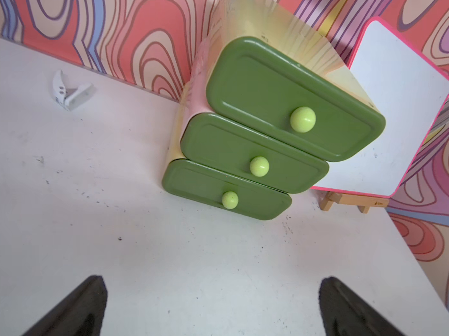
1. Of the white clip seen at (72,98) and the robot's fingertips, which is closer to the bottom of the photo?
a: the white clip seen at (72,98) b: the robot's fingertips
b
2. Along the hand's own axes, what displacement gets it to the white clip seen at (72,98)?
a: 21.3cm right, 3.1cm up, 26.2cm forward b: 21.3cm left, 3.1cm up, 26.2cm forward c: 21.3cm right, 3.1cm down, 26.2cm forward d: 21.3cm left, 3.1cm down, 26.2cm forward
b
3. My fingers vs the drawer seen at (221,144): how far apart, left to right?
0.5cm right
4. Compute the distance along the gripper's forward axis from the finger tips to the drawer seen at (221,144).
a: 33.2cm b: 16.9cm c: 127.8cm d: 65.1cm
b
